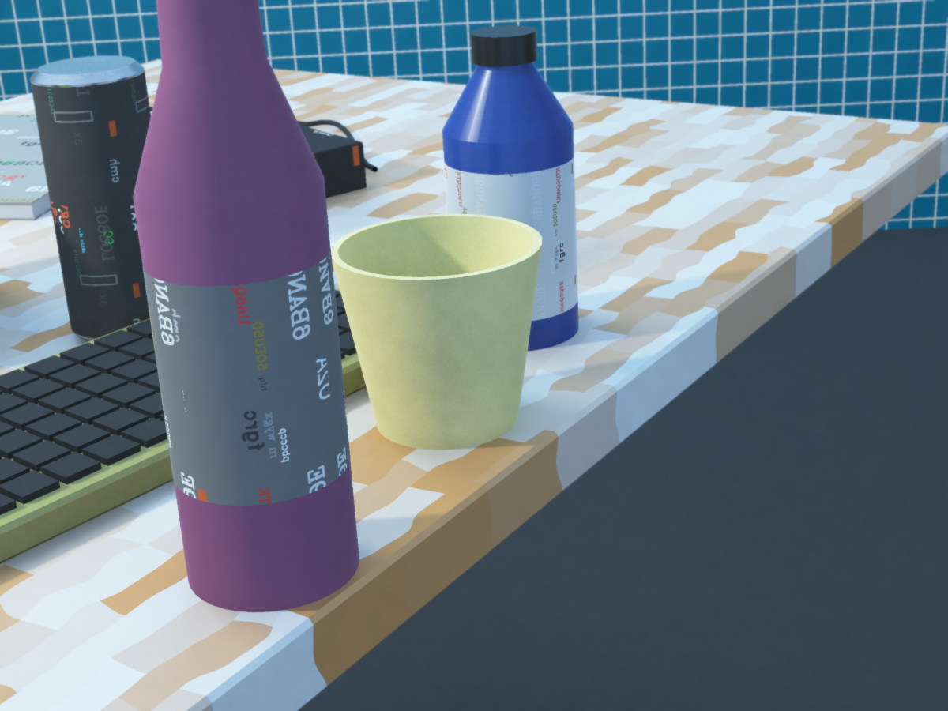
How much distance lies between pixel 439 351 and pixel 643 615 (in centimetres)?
123.8

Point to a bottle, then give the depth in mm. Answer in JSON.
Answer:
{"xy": [518, 167], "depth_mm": 661}

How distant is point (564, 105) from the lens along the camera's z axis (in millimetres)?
1170

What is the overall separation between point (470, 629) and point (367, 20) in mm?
1544

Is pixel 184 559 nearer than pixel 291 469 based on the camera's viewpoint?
No

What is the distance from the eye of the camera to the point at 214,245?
1.457 ft

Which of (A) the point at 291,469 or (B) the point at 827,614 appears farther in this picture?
(B) the point at 827,614

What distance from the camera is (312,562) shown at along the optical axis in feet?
1.612

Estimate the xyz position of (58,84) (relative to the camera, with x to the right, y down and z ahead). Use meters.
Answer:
(-0.191, -0.124, 0.678)

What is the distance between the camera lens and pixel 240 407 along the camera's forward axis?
0.464 meters

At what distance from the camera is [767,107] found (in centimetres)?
297.4

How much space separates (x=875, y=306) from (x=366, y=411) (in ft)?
7.104

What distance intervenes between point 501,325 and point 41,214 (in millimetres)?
478

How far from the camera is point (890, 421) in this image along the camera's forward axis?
2.213m

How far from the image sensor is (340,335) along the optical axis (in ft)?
2.227

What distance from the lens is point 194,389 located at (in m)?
0.465

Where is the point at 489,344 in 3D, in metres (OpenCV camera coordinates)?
(0.006, -0.004, 0.581)

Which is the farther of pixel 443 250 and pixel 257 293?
pixel 443 250
